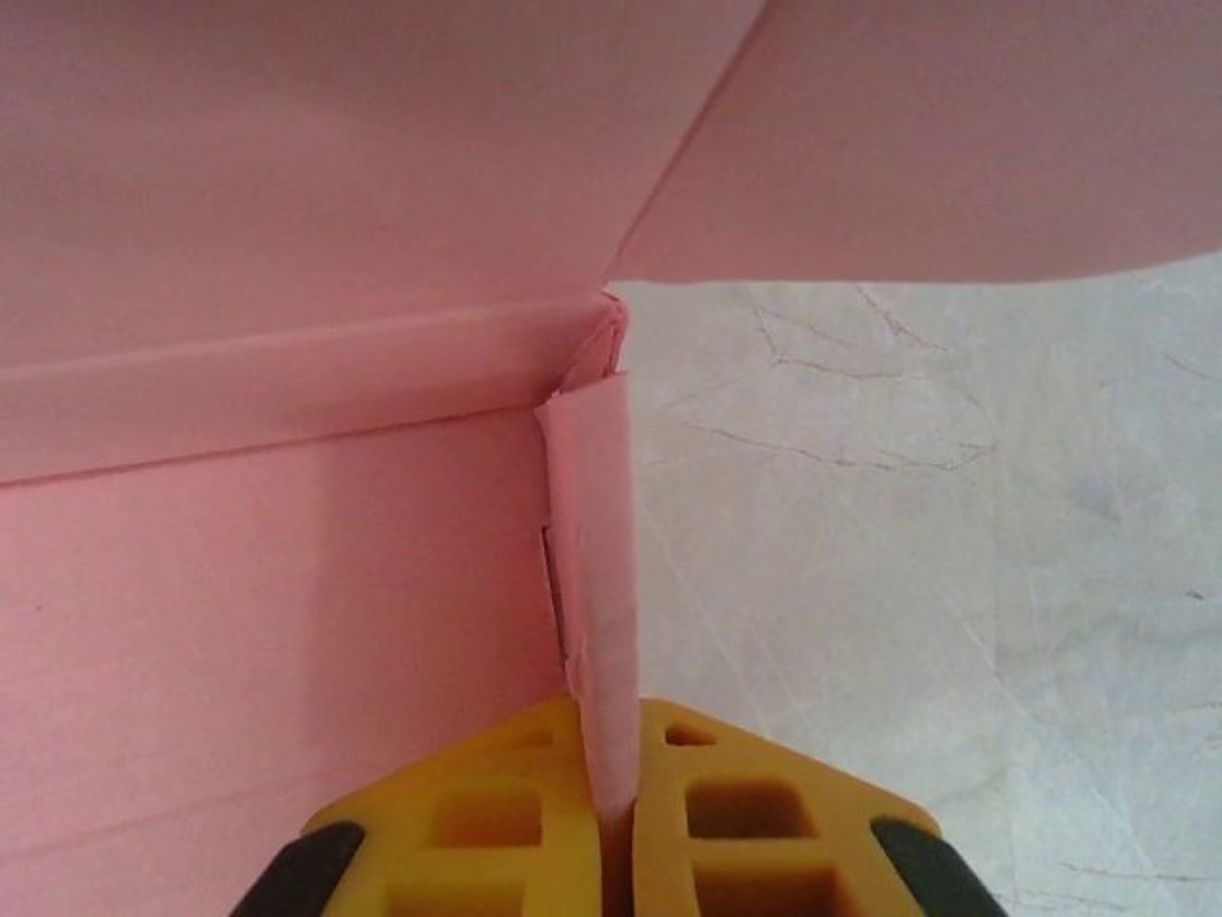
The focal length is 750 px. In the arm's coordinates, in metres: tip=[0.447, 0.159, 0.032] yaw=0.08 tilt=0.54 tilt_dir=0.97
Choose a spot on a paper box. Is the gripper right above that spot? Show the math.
Paper box: at (596, 554)
Where the gripper would land: (575, 700)
Offset right in the picture ≈ -0.008 m (measured in the arm's xy plane; from this camera angle, the point appears right of the landing spot)
Offset up in the picture ≈ 0.028 m
Picture right, in the arm's axes = (cos(yaw), sin(yaw)) = (cos(0.08), sin(0.08)) = (0.997, 0.080)
Picture up, in the arm's axes = (-sin(yaw), cos(yaw)) = (-0.080, 0.997)
Move = offset right × picture right + offset up × picture up = -0.008 × (0.997, 0.080) + 0.028 × (-0.080, 0.997) = (-0.010, 0.027) m
Goal = tip + move = (0.447, 0.159) + (-0.010, 0.027) = (0.437, 0.186) m
Distance to move = √((-0.010)² + 0.027²) = 0.029 m
Lined up (within 0.02 m)? 0.029 ≥ 0.02, so no
